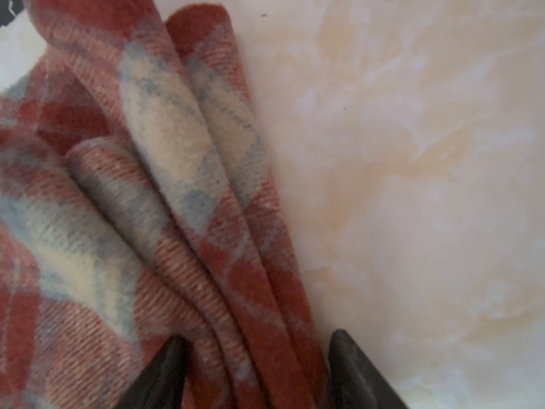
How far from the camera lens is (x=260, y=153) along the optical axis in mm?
95

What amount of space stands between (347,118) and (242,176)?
0.041 m

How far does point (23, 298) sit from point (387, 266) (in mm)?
143

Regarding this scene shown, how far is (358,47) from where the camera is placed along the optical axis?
95 mm

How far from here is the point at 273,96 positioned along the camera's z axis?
0.329 ft

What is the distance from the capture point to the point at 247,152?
94mm

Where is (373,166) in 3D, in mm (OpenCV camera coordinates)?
(34, -12, 94)

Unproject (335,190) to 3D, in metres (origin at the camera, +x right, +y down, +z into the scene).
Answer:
(0.022, -0.005, 0.096)

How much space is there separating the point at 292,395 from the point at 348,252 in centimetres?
4.5

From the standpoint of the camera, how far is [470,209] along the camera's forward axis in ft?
0.289

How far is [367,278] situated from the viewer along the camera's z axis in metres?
0.093

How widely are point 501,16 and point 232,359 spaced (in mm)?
131

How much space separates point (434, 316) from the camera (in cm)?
8.9

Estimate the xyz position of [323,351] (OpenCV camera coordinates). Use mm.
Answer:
(17, 48, 95)

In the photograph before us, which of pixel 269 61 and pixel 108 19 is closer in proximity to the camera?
pixel 108 19

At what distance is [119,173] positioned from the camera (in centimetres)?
8.8

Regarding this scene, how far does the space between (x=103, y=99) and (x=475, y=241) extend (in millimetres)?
128

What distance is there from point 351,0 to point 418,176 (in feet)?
0.204

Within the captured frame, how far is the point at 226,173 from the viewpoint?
0.092 meters
